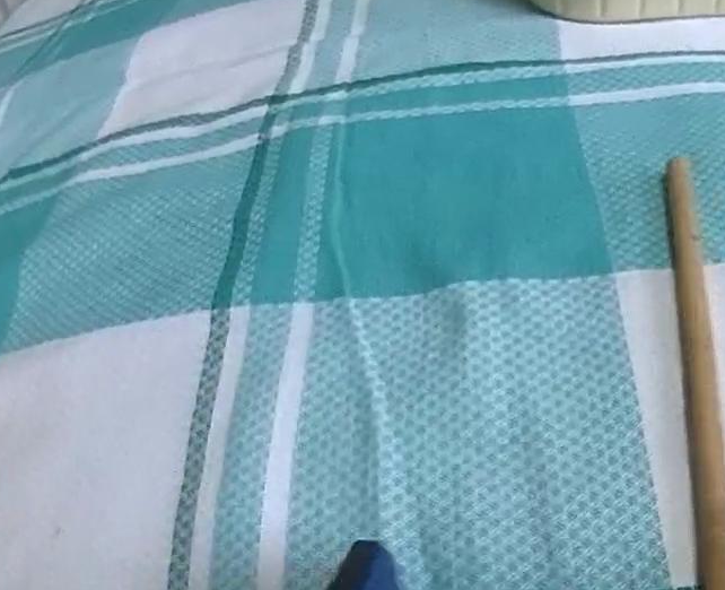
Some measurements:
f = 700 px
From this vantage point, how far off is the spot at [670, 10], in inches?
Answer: 8.5
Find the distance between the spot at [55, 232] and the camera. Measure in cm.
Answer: 21.6
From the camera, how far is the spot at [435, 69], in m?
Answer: 0.219
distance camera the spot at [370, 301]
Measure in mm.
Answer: 161
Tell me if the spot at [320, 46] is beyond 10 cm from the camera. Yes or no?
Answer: Yes
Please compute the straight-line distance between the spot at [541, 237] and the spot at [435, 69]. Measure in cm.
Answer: 8.6
